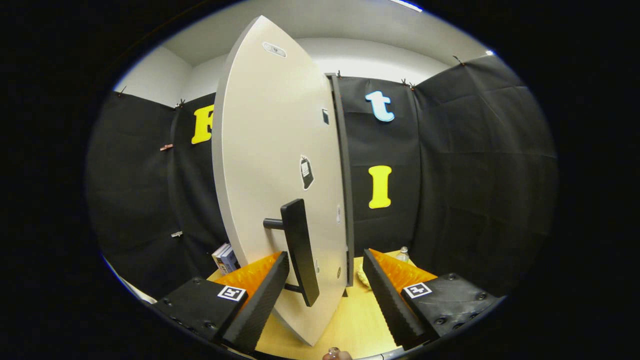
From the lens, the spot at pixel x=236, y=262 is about 600 millimeters away.
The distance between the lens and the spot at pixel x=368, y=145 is 990 millimeters.
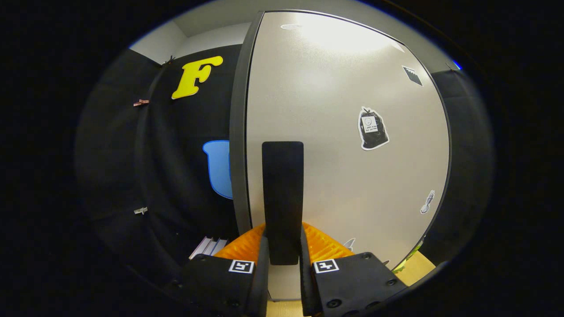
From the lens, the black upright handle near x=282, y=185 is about 99 millimeters away.
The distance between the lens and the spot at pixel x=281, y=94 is 134 millimeters.
